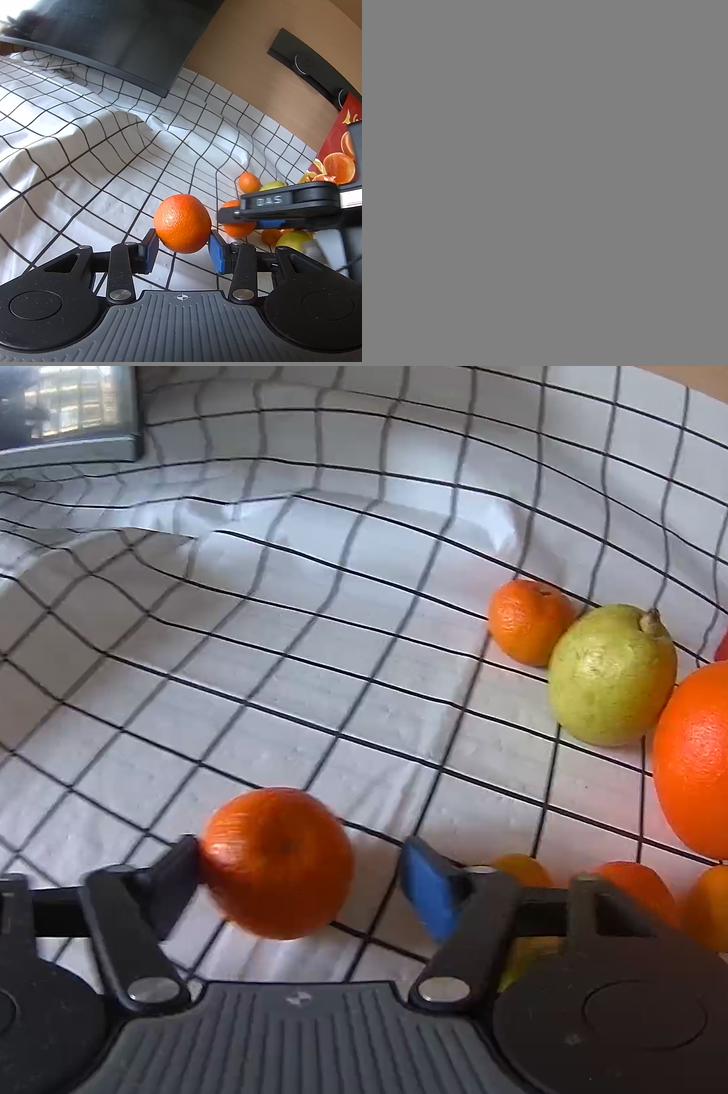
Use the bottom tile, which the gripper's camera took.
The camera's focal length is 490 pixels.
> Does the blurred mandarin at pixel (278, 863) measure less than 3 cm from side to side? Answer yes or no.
no
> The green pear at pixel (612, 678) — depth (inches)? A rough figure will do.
around 6 in
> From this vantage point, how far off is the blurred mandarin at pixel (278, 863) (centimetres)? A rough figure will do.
around 14 cm
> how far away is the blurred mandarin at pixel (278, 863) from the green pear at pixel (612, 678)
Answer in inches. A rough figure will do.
around 6 in
